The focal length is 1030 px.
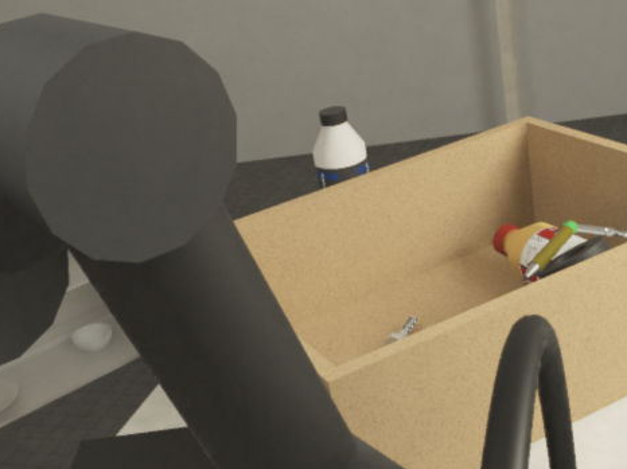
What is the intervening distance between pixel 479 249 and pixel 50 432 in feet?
5.313

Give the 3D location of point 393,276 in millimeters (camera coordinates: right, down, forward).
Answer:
(79, 41, 1021)

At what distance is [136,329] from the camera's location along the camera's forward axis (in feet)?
1.546

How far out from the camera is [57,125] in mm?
386

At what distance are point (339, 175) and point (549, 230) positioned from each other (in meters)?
0.267

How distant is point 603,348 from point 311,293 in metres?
0.305

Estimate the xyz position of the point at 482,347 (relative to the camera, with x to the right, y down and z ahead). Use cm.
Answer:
(11.6, 7.8, 71.2)

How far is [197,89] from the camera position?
0.416m

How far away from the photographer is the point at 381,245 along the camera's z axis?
100.4 cm

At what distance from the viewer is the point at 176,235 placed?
427mm

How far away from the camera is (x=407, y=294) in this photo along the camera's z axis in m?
1.000

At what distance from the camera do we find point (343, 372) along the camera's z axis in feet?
2.185

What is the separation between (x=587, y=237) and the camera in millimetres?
1017

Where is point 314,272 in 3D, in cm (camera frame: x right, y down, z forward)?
(0.1, 3.6, 97.6)

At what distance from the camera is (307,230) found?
0.959m

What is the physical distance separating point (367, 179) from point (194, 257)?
0.536m
